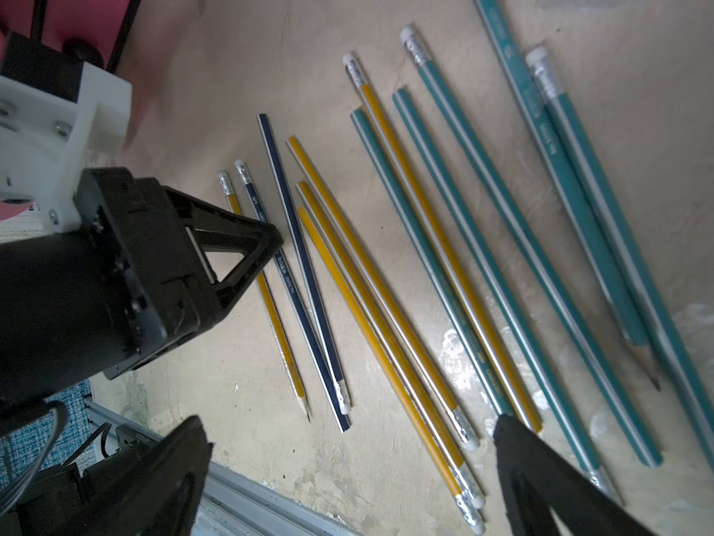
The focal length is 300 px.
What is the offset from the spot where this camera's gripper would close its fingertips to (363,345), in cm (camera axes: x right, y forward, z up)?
(0.6, 8.6, 0.6)

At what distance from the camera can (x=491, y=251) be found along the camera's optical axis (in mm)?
134

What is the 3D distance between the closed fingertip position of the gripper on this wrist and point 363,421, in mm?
103

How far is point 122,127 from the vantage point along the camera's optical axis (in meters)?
0.150

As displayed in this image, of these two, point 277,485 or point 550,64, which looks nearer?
point 550,64

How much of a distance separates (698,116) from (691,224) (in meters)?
0.031

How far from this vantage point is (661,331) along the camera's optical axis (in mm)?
104

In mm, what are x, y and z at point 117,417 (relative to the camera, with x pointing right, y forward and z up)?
(-397, 491, -231)

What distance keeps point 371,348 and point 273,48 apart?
18.4cm

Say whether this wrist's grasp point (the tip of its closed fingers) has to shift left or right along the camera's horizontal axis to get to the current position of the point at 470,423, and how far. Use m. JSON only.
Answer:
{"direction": "right", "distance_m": 0.058}

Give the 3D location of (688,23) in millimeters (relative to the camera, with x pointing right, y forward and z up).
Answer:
(102, 95, 70)

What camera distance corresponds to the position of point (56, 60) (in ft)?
0.428

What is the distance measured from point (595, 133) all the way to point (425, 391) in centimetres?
12.8

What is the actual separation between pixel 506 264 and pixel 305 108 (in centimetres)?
13.9

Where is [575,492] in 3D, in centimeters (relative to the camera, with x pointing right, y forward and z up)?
(4.7, 6.6, -4.5)

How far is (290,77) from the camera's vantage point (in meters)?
0.185

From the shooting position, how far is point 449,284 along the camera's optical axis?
0.144m

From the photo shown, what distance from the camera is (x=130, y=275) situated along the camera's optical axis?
0.403 feet

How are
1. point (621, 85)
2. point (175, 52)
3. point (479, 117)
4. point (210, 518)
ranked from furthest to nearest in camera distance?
point (210, 518) > point (175, 52) > point (479, 117) > point (621, 85)

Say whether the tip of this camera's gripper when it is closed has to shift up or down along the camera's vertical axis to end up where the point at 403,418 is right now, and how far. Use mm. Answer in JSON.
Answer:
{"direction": "down", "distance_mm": 30}

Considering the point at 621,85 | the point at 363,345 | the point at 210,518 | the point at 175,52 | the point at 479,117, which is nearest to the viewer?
the point at 621,85

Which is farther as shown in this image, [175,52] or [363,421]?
[175,52]

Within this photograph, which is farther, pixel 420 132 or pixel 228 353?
pixel 228 353

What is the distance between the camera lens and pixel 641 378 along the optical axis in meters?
0.112

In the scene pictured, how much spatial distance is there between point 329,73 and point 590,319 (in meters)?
0.168

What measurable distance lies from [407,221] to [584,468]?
0.119 m

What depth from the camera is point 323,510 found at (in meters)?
0.225
